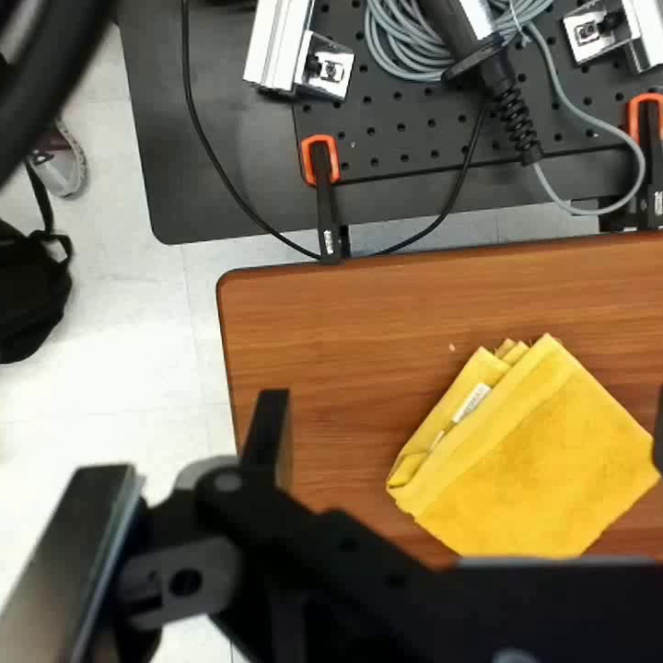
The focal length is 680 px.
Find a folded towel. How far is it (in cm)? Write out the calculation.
Position in the image: (536, 459)
Endpoints: (441, 541), (599, 383)
Apparent span = sqrt((599 - 441)^2 + (541 - 383)^2) = 223 px
Physical span: about 18.8 cm
Depth = focal length * physical span / apparent span = 680 * 18.8 / 223 = 57.3 cm
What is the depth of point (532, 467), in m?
0.568
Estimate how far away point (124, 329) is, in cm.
137.7
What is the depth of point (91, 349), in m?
1.388
